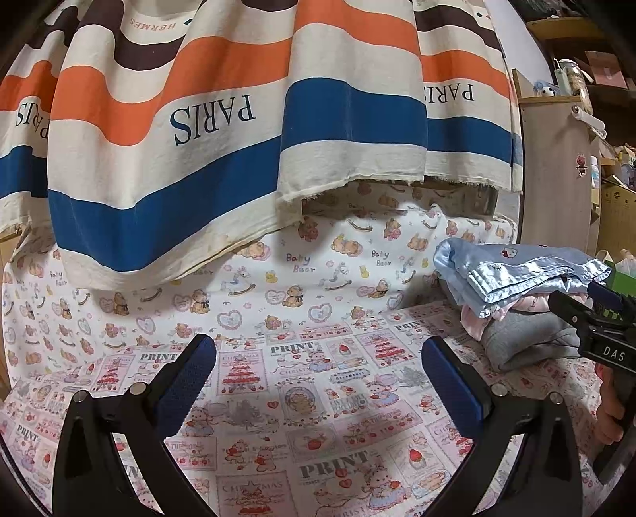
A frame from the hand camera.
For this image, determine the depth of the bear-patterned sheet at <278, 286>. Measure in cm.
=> approx. 32.0 centimetres
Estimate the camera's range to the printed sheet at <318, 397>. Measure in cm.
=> approx. 21.0 centimetres
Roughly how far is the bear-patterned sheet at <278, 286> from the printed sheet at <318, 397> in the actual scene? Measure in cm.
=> approx. 15.7 centimetres
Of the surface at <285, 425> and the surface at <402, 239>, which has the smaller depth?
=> the surface at <285, 425>
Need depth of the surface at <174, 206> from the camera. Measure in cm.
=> approx. 19.9 centimetres
